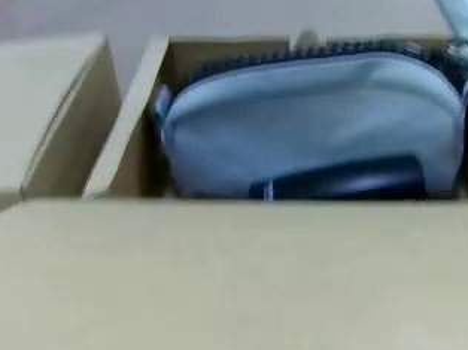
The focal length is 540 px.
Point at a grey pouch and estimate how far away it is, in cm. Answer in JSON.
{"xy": [255, 119], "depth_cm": 34.9}
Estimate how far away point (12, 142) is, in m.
0.314
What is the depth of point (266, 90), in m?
0.344
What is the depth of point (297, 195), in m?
0.334
